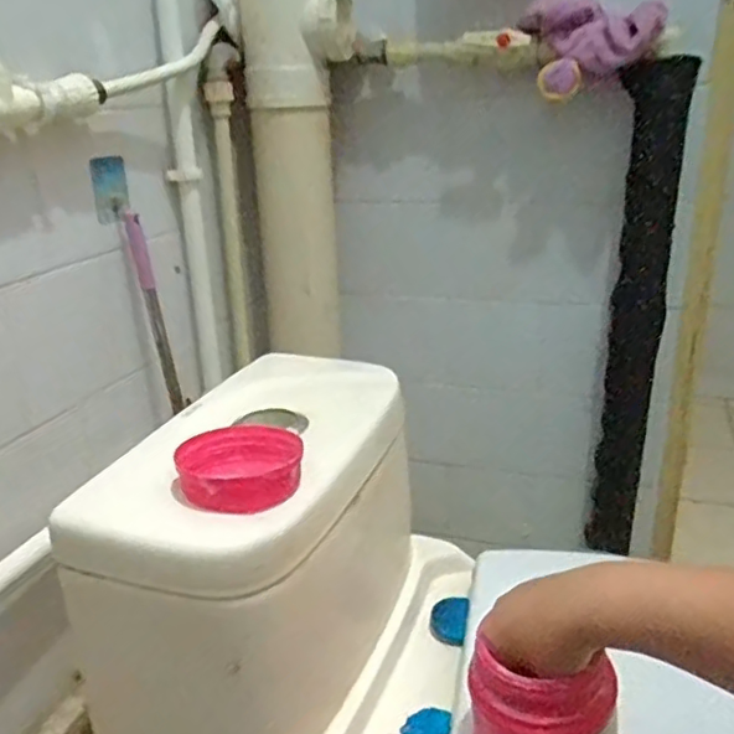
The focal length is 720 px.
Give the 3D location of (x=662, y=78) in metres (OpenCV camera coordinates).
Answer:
(0.371, -0.360, 0.926)

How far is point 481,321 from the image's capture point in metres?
1.212

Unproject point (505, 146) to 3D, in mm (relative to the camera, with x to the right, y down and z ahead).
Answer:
(203, -322, 1080)

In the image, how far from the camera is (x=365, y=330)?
4.201 ft

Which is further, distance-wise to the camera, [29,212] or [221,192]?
[221,192]

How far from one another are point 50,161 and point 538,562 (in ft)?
2.120

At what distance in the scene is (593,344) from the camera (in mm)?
1141

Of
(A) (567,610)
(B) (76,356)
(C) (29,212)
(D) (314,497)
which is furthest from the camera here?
(B) (76,356)

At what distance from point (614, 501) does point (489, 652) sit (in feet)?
2.649

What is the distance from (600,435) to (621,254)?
0.975 ft

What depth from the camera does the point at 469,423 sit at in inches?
50.30

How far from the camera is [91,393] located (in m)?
0.821

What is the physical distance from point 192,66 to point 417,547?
659 mm

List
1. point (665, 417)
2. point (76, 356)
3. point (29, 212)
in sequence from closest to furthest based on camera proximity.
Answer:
point (29, 212)
point (76, 356)
point (665, 417)

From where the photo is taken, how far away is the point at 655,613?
40.3cm

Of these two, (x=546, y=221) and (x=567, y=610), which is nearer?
(x=567, y=610)

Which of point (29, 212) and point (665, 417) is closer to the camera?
point (29, 212)

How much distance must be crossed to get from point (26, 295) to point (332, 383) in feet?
1.054

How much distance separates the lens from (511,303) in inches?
46.45

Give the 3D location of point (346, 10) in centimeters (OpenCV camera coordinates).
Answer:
(-2.7, -46.8, 97.3)

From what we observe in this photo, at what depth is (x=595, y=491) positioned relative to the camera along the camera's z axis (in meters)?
1.216

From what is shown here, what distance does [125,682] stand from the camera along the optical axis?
542 mm

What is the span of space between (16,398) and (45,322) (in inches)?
3.31
